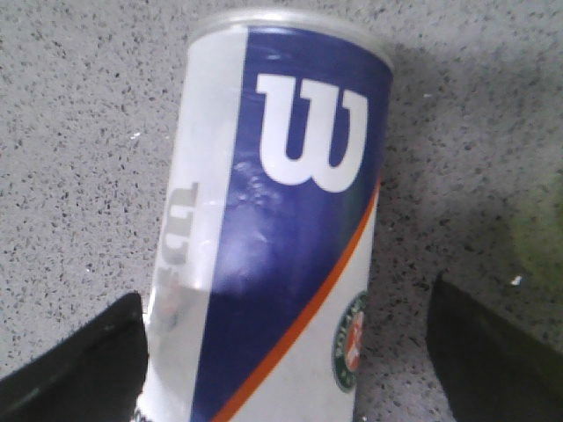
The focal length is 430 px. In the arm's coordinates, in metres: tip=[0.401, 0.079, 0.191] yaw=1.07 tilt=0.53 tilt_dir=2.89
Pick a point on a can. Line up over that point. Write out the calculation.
Can: at (257, 305)
Going straight down, the gripper lands at: (291, 318)
Gap right in the picture ≈ -0.009 m
Gap up in the picture ≈ 0.004 m
Picture right, in the arm's axes = (cos(yaw), sin(yaw)) = (cos(1.07), sin(1.07)) = (0.480, 0.877)
Picture up, in the arm's axes = (-sin(yaw), cos(yaw)) = (-0.877, 0.480)
Move = gap right · picture right + gap up · picture up = -0.009 · (0.480, 0.877) + 0.004 · (-0.877, 0.480) = (-0.008, -0.006) m
New position = tip + move = (0.401, 0.079) + (-0.008, -0.006) = (0.393, 0.073) m
Distance to move = √((-0.008)² + (-0.006)²) = 0.010 m
Lined up already (within 0.02 m)? 0.010 < 0.02, so yes
